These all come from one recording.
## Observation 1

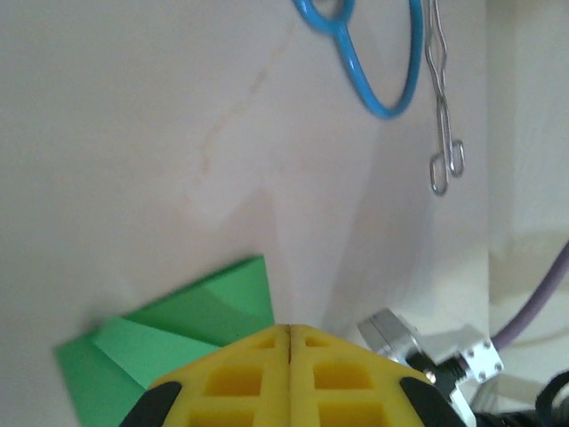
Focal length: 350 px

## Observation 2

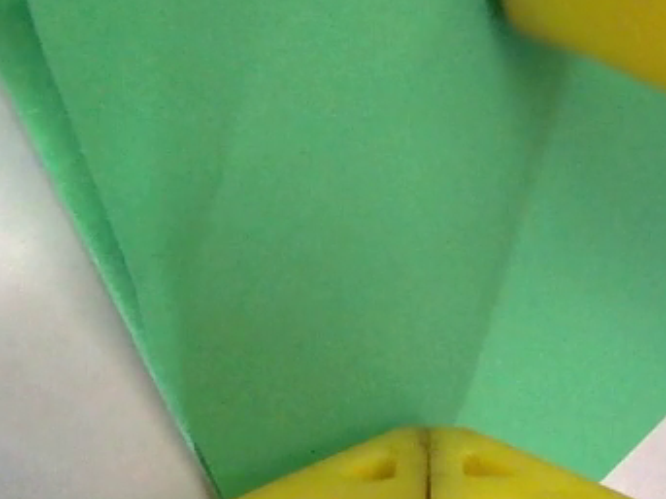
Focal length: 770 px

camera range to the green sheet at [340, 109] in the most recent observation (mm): 82
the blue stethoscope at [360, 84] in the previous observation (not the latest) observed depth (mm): 253
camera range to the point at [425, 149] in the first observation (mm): 369
